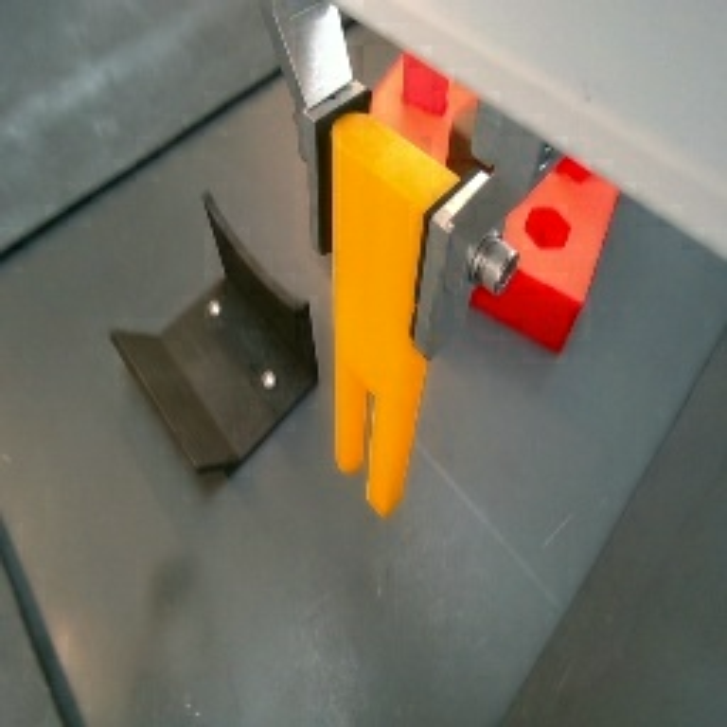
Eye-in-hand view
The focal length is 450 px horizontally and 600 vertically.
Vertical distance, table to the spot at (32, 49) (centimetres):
8.1
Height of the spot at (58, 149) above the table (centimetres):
3.5
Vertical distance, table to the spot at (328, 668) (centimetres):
0.0
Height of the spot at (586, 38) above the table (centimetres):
26.7
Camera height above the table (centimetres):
30.1
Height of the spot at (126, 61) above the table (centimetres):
5.5
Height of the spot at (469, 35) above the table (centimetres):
26.0
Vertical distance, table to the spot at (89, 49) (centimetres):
6.8
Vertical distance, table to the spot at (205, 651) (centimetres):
0.0
